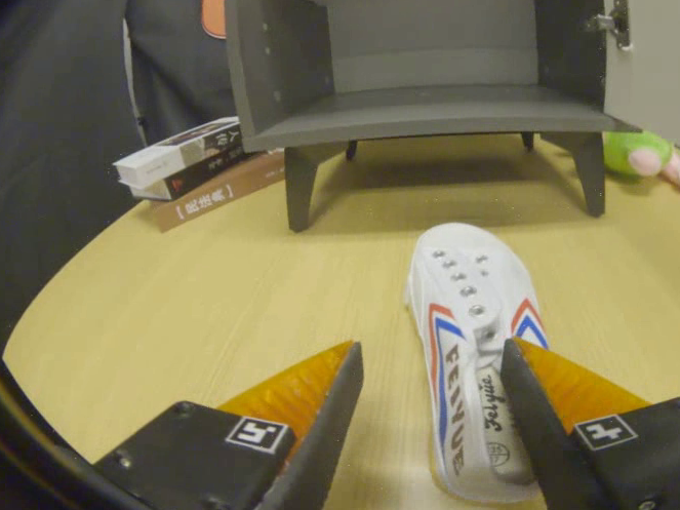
Q: The spot at pixel (273, 65) and the spot at pixel (195, 217): which one is nearer to the camera?
A: The spot at pixel (273, 65)
Q: Tell me the distance from the viewpoint to the spot at pixel (466, 79).
A: 41.5 cm
Q: Quick one: depth of the spot at pixel (586, 78)?
A: 23.9 cm
Q: Compared with the spot at pixel (670, 88), is the spot at pixel (137, 208) farther from the camera?
A: Yes
Q: Find the distance between the spot at pixel (330, 148) and the camera.
A: 34.5 cm
Q: Any idea how far the spot at pixel (195, 217) is from the spot at pixel (586, 78)?
A: 56.2 cm
Q: Next, the distance between the spot at pixel (330, 148) and the spot at pixel (670, 88).
A: 32.4 cm
